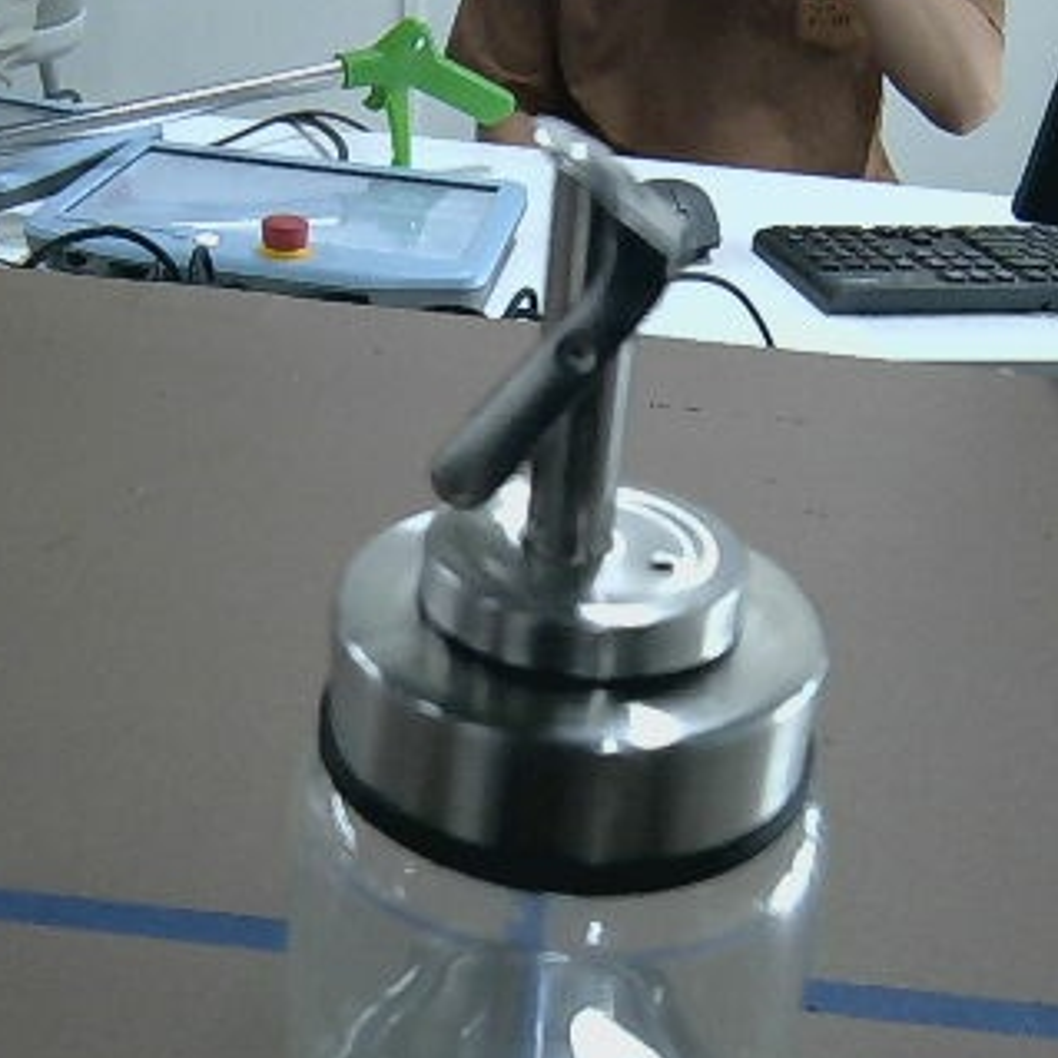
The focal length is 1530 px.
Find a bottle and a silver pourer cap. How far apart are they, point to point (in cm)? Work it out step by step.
Bottle: at (562, 820), depth ≈ 14.1 cm
Silver pourer cap: at (568, 704), depth ≈ 14.2 cm
Difference in the image plane ≈ 1.1 cm
Depth difference = 14.2 - 14.1 = 0.1 cm
Total distance = √(difference in the image plane² + depth difference²) = √(1.1² + 0.1²) = 1.1 cm
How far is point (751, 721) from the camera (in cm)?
14.3
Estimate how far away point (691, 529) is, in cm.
15.8
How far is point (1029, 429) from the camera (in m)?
0.63
